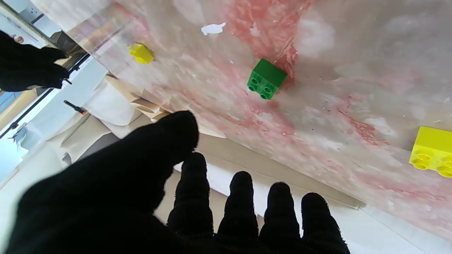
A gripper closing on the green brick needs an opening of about 3.1cm.
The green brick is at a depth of 19.0cm.
